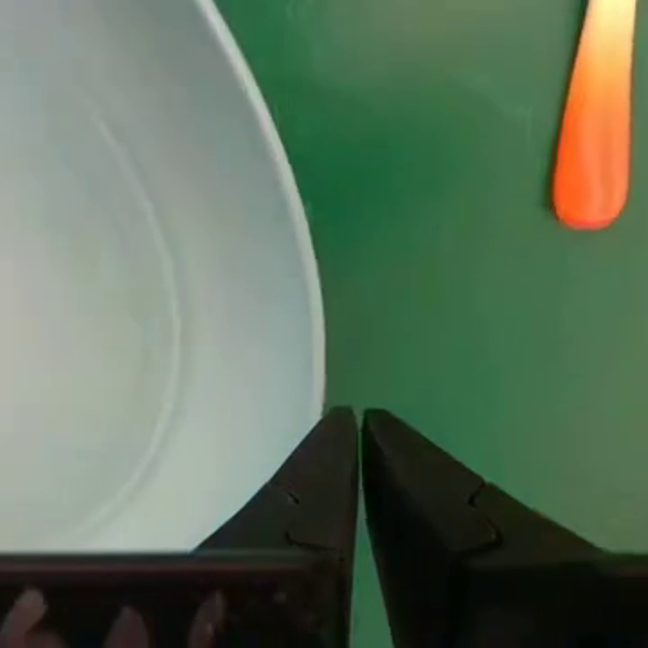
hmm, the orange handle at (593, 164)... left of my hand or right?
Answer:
Right
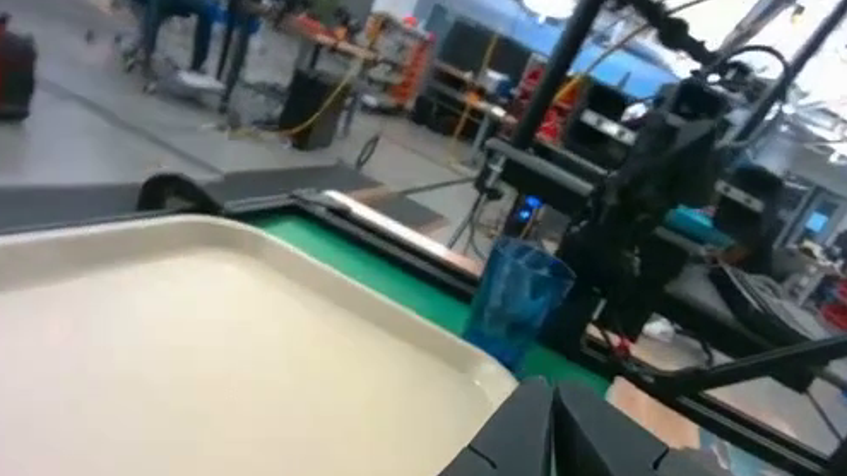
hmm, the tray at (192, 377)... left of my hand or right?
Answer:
Left
